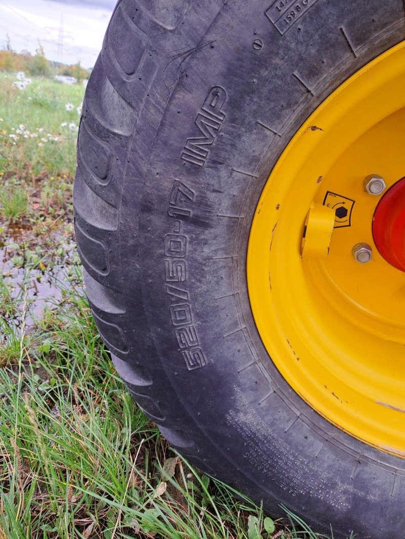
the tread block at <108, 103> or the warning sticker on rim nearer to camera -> The tread block
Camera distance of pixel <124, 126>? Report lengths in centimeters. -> Approx. 72.1 cm
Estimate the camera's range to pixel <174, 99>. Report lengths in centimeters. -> Approx. 69.3 cm
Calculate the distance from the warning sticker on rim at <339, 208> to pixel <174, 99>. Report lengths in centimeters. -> Approx. 33.2 cm
